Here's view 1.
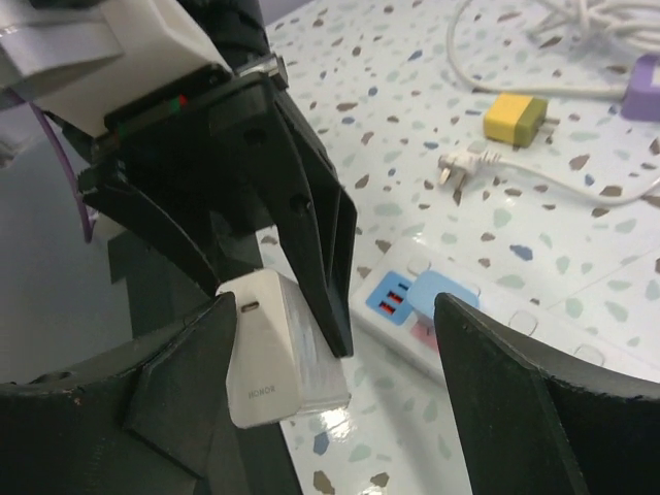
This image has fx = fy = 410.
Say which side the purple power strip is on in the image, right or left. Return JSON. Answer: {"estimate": "right"}
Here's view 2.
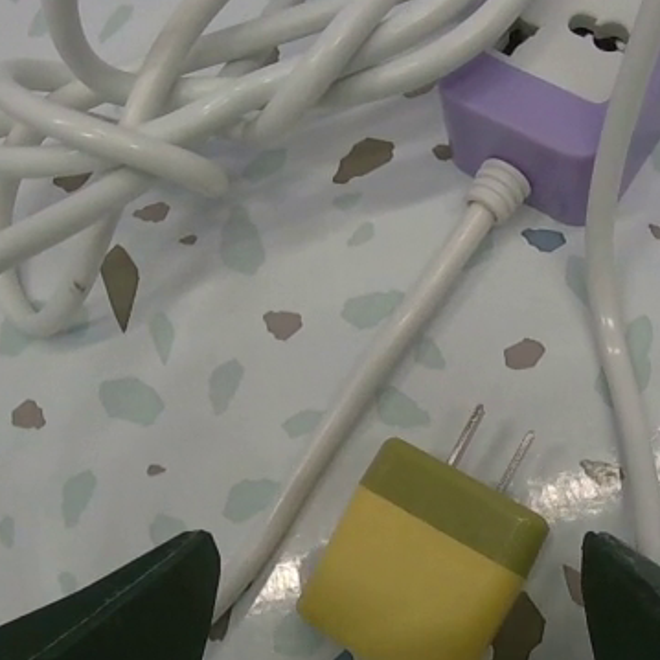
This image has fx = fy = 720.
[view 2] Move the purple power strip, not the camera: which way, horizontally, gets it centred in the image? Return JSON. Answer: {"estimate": "left"}
